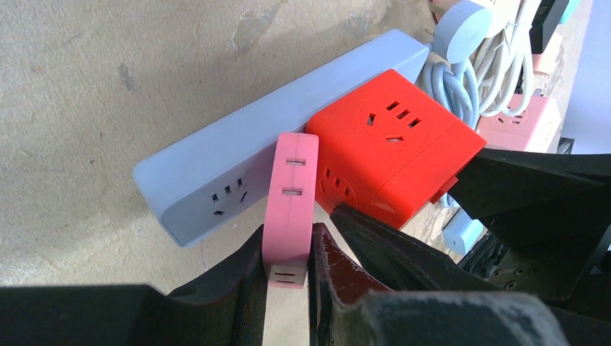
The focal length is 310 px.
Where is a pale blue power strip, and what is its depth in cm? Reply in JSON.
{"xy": [221, 158], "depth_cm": 12.4}
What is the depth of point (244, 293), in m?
0.081
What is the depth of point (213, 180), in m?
0.121
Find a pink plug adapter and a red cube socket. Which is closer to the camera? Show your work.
Pink plug adapter: at (289, 213), depth ≈ 10.5 cm
Red cube socket: at (398, 147), depth ≈ 12.9 cm
Comparison: 10.5 < 12.9
Closer to the camera: pink plug adapter
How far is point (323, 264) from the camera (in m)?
0.092
